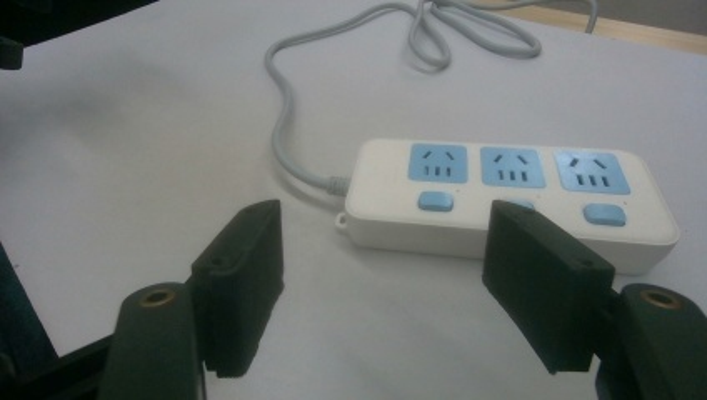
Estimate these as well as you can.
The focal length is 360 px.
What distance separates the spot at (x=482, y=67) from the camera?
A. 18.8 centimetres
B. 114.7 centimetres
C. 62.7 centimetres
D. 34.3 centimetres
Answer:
D
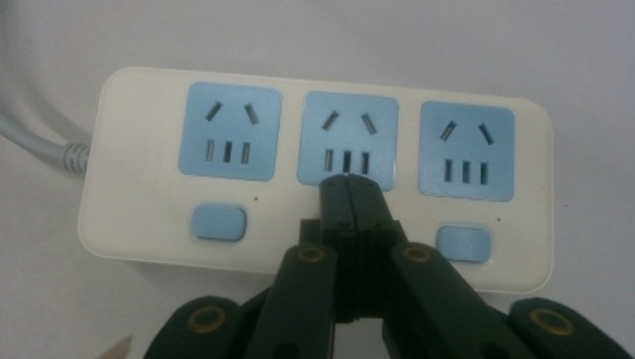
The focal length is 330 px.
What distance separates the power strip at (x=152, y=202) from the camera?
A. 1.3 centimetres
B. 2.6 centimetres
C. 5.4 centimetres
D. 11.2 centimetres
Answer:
D
